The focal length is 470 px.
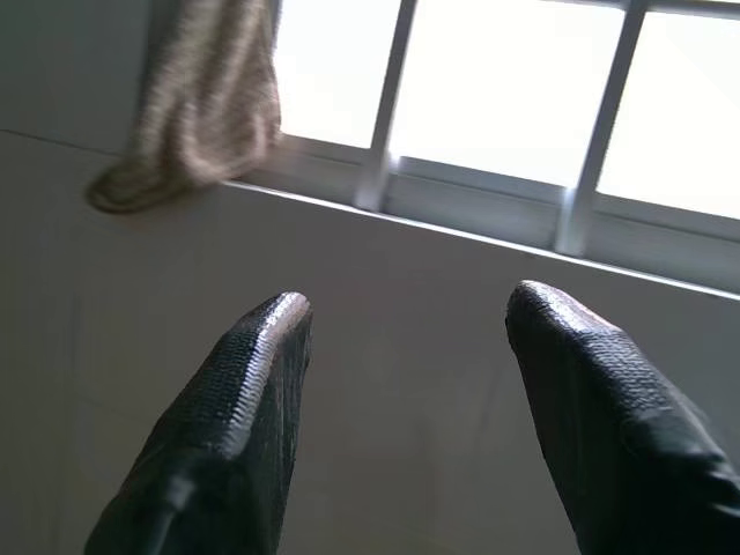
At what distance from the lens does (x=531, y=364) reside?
0.292 ft

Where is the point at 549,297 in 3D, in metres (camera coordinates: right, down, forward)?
(0.034, 0.005, 0.088)

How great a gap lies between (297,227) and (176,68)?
0.15 metres

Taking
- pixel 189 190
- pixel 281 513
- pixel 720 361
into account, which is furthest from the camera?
pixel 189 190

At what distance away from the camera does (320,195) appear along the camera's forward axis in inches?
15.63

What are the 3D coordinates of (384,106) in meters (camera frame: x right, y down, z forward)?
(0.011, -0.134, 0.380)

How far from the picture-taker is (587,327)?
7.4cm

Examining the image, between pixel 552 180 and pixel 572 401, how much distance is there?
0.34 metres

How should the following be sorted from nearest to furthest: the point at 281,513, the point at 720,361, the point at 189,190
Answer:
the point at 281,513
the point at 720,361
the point at 189,190

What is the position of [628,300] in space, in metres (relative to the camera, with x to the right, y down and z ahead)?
(0.160, 0.018, 0.288)

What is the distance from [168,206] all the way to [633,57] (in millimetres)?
376

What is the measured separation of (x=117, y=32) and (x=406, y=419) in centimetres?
36.9

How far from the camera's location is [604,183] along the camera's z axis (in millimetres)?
369

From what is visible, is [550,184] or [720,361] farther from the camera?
[550,184]

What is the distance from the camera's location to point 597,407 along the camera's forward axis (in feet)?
0.21

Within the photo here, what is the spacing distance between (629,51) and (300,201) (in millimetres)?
279

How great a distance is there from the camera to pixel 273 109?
38.6 centimetres

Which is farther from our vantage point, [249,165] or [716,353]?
[249,165]

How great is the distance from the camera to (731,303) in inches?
10.87

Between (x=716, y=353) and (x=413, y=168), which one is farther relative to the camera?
(x=413, y=168)

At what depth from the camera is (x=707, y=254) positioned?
0.35 metres

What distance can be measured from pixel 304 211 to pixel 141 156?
123 millimetres

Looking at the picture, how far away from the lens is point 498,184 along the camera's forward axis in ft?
1.24
